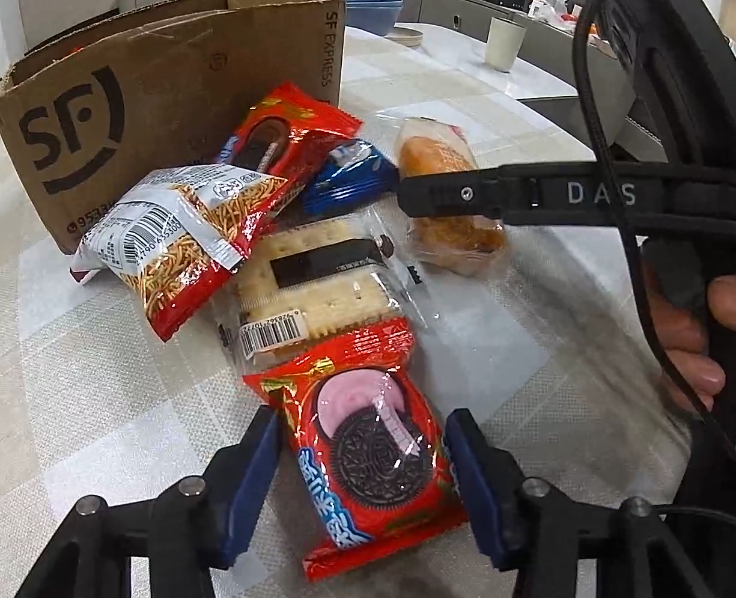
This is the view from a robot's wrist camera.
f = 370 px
<question>Pixel (195,360) — depth? Answer in a sentence.</question>
<answer>The distance from the camera to pixel (195,360) is 0.149 m.</answer>
<question>Quick check: how far is pixel (160,314) from pixel (302,314)? Answer in a sentence.</question>
<answer>The straight-line distance between pixel (160,314) and pixel (302,314) is 0.054 m.</answer>
<question>In three-dimensional space, how far apart are pixel (195,360) and pixel (467,488)? Answer in a sentence.</question>
<answer>The segment joining pixel (195,360) and pixel (467,488) has a length of 0.123 m.</answer>
<question>Distance of pixel (568,118) from the lens? Answer in a sentence.</question>
<answer>The depth of pixel (568,118) is 0.979 m.</answer>
<question>In this picture, how far from the camera is pixel (160,314)? Answer in a sentence.</question>
<answer>Pixel (160,314) lies at roughly 0.110 m from the camera.</answer>
<question>From this vantage point, how far off is pixel (302,314)? Answer in a sentence.</question>
<answer>Seen from the camera, pixel (302,314) lies at a depth of 0.139 m.</answer>
<question>Which one is farther, camera-wise: pixel (304,421) or pixel (467,488)? Answer in a sentence.</question>
<answer>In terms of distance to the camera, between pixel (304,421) and pixel (467,488) the larger belongs to pixel (304,421).</answer>
